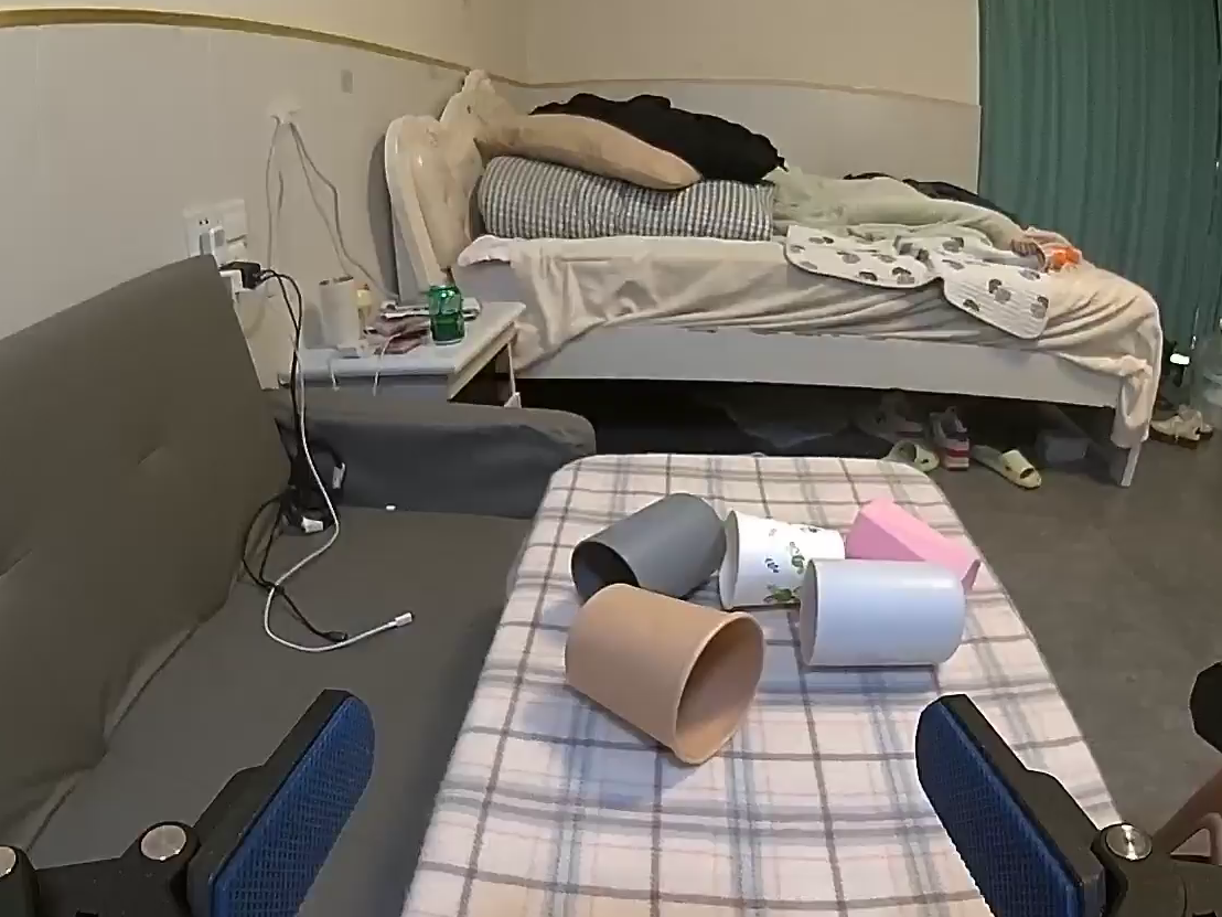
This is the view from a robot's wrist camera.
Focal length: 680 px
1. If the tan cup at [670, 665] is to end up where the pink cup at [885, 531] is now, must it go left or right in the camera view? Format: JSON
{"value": "right"}
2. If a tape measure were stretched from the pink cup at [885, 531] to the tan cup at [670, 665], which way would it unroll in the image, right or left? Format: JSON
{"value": "left"}
